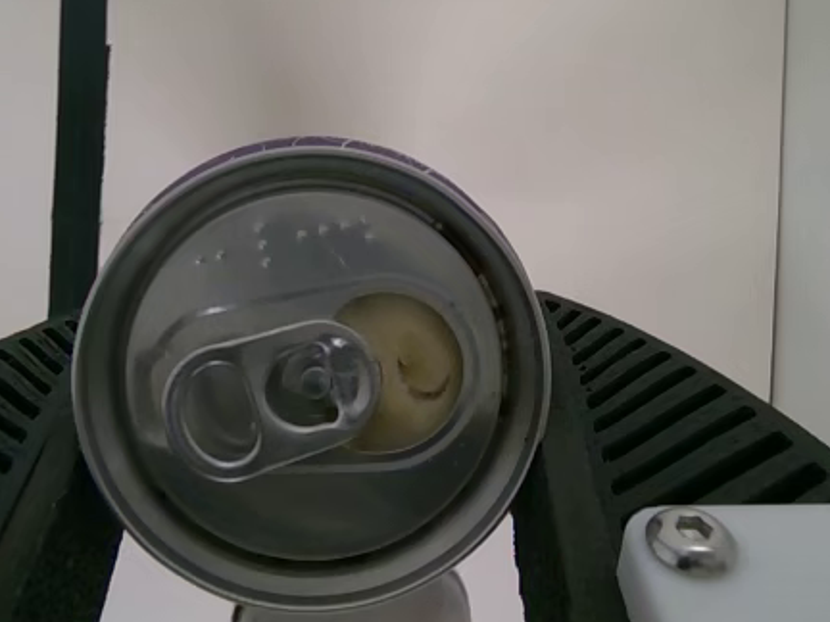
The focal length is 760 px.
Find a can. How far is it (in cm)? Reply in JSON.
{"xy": [306, 239], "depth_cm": 8.9}
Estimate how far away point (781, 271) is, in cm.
35.0
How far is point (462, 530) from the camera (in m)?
0.088
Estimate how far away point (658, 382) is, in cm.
9.2
